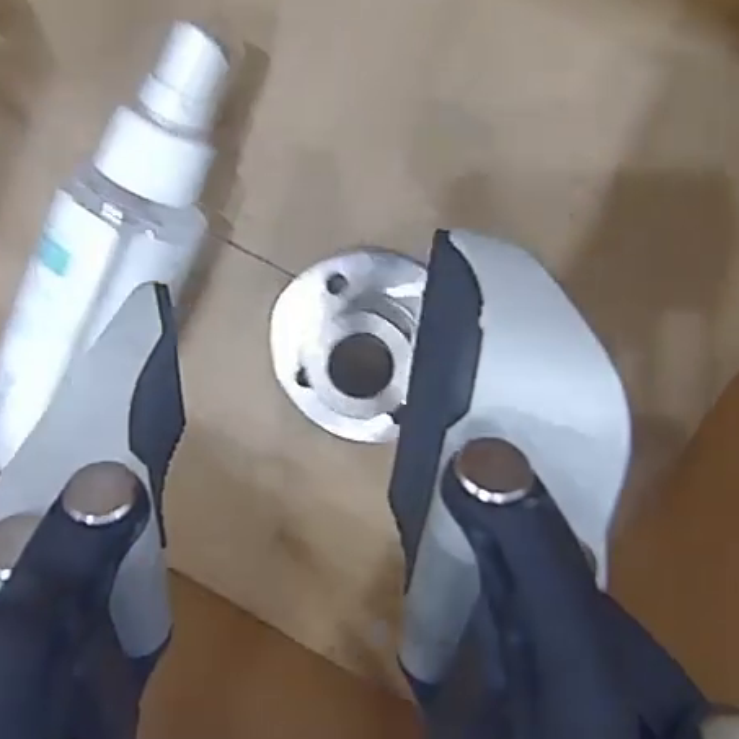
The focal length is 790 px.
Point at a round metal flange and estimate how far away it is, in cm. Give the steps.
Pixel: (345, 323)
Edge pixels: (325, 429), (356, 250)
Apparent size = √((356 - 325)² + (429 - 250)²) = 182 px
Physical size ≈ 5.1 cm
Distance from the camera = focal length · physical size / apparent size = 790 · 5.1 / 182 = 22.1 cm
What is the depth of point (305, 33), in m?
0.21
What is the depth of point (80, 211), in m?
0.20
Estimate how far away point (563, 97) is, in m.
0.20
